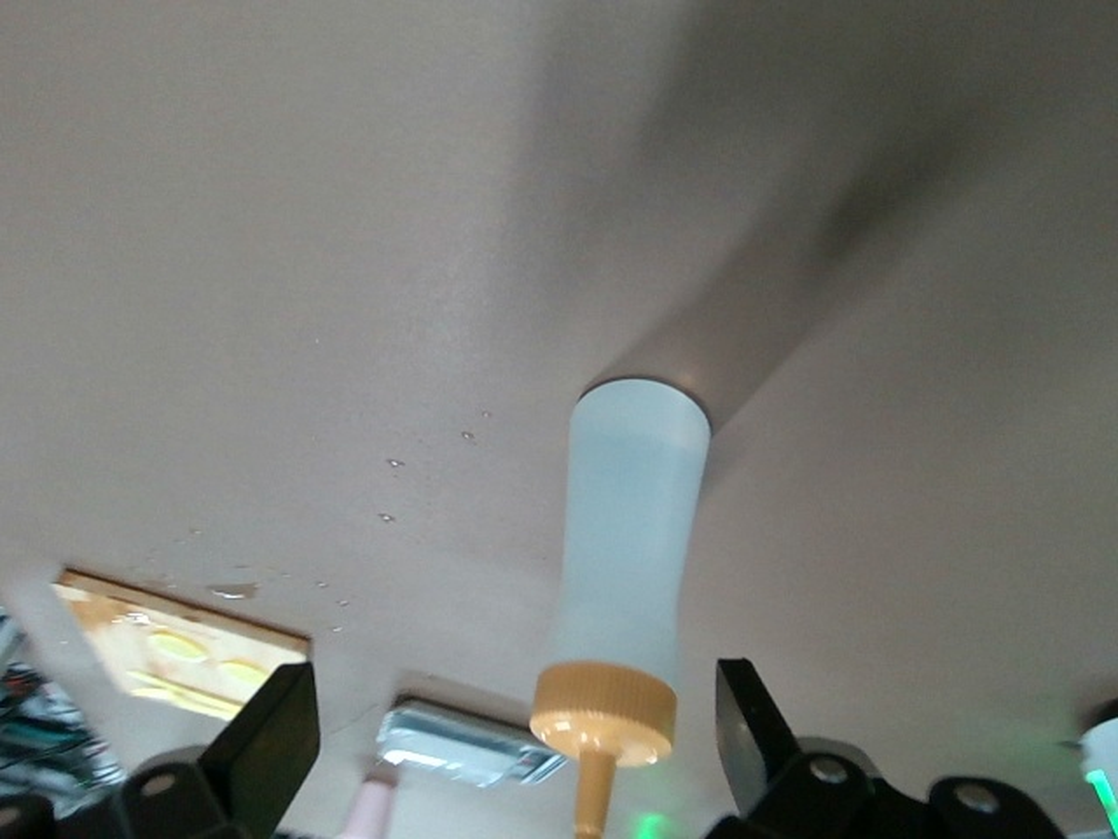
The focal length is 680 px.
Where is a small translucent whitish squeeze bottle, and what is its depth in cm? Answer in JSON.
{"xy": [603, 708], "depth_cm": 23.4}
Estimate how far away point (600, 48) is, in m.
0.22
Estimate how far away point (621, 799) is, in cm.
91.3
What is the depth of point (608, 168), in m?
0.25
